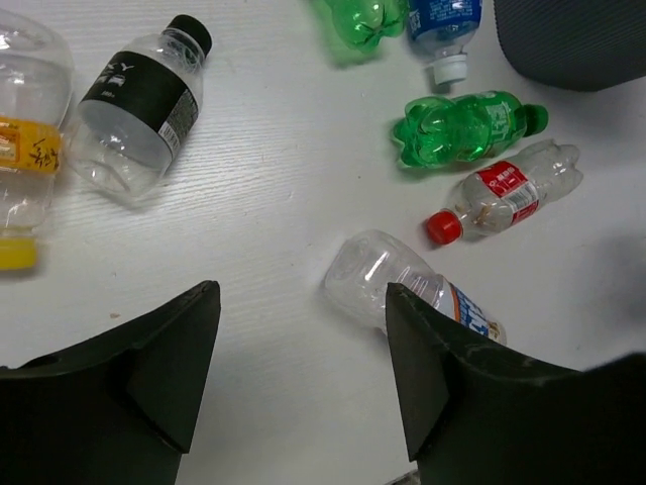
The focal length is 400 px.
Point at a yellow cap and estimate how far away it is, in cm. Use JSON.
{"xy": [16, 250], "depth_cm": 23.8}
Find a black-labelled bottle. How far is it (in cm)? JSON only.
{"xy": [126, 133], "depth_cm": 23.6}
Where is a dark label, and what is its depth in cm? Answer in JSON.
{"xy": [133, 83], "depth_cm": 23.8}
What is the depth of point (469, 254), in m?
0.401
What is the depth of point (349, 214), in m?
0.354
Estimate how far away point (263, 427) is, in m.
0.318
